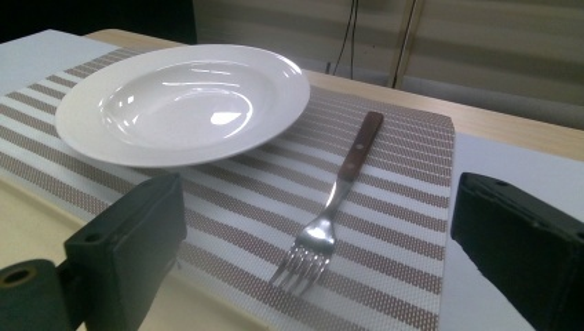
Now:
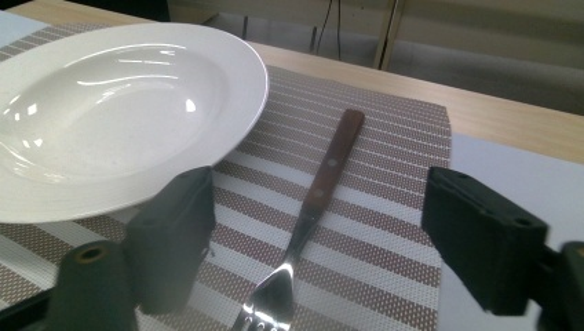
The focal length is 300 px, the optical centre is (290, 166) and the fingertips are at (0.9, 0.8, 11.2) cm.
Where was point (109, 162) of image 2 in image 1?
[183, 140]
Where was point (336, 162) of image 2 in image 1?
[363, 146]
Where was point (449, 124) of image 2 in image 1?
[453, 127]
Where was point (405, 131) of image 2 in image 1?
[417, 130]
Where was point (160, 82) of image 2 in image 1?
[221, 87]
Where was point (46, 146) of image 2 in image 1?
[139, 126]
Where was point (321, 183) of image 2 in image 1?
[352, 159]
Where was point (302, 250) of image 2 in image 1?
[339, 205]
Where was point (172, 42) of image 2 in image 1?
[233, 58]
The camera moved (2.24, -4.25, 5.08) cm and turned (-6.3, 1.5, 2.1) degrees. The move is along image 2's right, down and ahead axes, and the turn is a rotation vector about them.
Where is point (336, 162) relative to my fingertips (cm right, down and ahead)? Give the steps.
In image 1: (363, 146)
Lens distortion: small
With the camera's turn undone = (363, 146) rotated by (6.3, -1.5, -2.1) degrees = (354, 110)
Disparity in y = 110 - 162 = -52 px
Pixels from centre = 110 - 166 = -56 px
Depth = (focal length · move down - pixels from centre · move ahead) / disparity = (300 · (-4.25) - (-56) · 5.08) / (-52) = (-1275 - (-284.48)) / (-52) = -990.52 / (-52) = 19.0 cm
Right of the camera = (x - centre x) · depth / focal length = (336 - 290) · 19.0 / 300 = 2.9 cm
Down from the camera = (y - centre y) · depth / focal length = (162 - 166) · 19.0 / 300 = -0.3 cm
From the fingertips = (right, down, depth) - fingertips = (2.9, -0.3, 19.0) - (0.9, 0.8, 11.2) = (2.0, -1.1, 7.8) cm
Between the fingers? no
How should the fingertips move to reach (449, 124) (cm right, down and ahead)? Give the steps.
In image 1: (453, 127)
Lens distortion: small
With the camera's turn undone = (453, 127) rotated by (6.3, -1.5, -2.1) degrees = (444, 88)
Disparity in y = 88 - 124 = -36 px
Pixels from centre = 88 - 166 = -78 px
Depth = (focal length · move down - pixels from centre · move ahead) / disparity = (300 · (-4.25) - (-78) · 5.08) / (-36) = (-1275 - (-396.24)) / (-36) = -878.76 / (-36) = 24.4 cm
Right of the camera = (x - centre x) · depth / focal length = (449 - 290) · 24.4 / 300 = 12.9 cm
Down from the camera = (y - centre y) · depth / focal length = (124 - 166) · 24.4 / 300 = -3.4 cm
From the fingertips = (right, down, depth) - fingertips = (12.9, -3.4, 24.4) - (0.9, 0.8, 11.2) = (12.0, -4.2, 13.2) cm
Between the fingers? no
